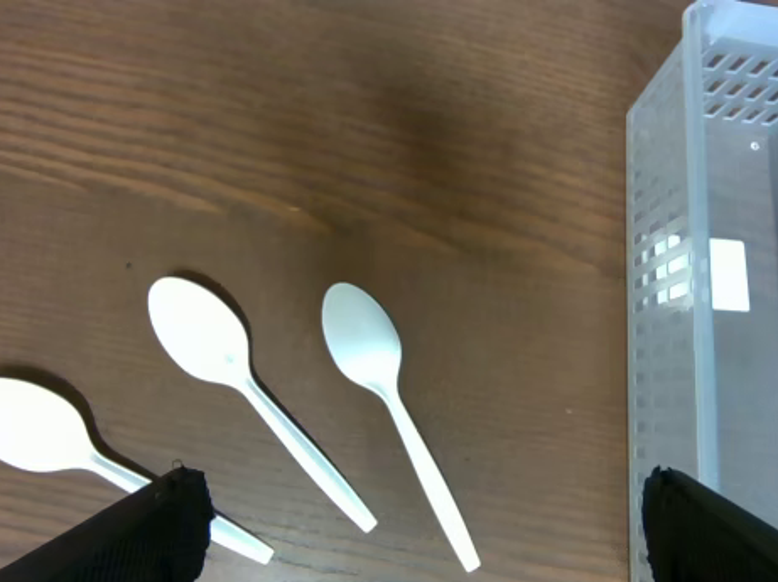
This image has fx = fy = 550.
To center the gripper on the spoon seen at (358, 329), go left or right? left
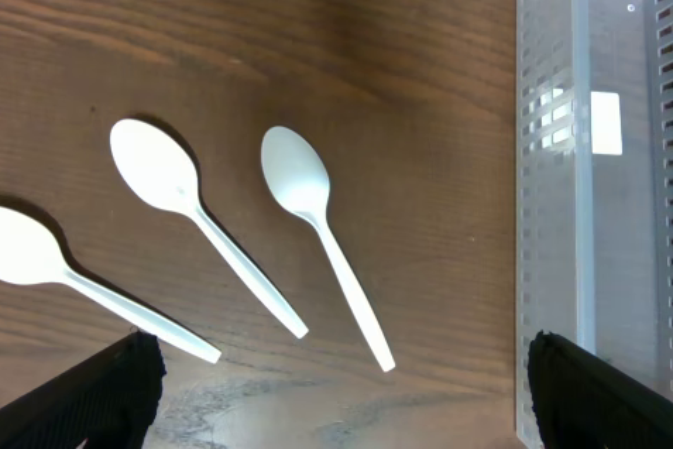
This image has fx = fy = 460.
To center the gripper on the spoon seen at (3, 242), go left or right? left
